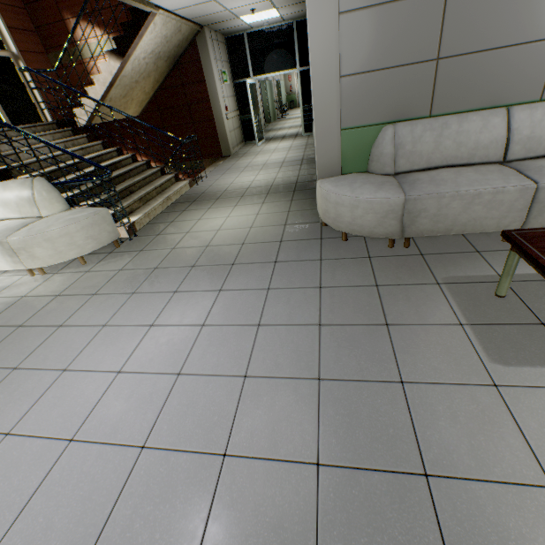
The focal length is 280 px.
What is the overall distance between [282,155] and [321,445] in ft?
25.7

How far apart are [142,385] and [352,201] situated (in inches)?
98.4

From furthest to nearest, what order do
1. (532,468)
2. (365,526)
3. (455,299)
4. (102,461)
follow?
1. (455,299)
2. (102,461)
3. (532,468)
4. (365,526)

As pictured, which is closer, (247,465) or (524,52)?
(247,465)

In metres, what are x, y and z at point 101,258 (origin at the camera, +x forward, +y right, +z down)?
(3.97, -2.41, -0.20)

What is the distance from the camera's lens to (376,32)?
2.74 m

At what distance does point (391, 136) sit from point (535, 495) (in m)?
3.03

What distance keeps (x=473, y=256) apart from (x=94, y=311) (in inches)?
149

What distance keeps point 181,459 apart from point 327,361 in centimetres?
105

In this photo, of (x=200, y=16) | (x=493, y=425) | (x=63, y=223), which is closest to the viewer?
(x=493, y=425)

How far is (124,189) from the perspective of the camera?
526 cm

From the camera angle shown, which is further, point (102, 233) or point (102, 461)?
point (102, 233)

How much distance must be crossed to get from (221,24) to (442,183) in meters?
8.36

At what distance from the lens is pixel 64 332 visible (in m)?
2.65

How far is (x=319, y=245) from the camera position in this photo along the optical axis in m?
3.34

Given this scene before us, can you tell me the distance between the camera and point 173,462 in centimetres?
153

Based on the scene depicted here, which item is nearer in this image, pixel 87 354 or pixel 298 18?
pixel 87 354

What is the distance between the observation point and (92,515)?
1.38 meters

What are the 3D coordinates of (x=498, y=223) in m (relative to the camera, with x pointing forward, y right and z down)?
(2.69, 2.14, -0.46)

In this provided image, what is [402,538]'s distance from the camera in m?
1.15

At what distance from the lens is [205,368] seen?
2.04 meters

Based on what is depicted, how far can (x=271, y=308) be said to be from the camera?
2497mm

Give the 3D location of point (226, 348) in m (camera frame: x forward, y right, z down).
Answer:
(2.18, -0.36, 0.59)
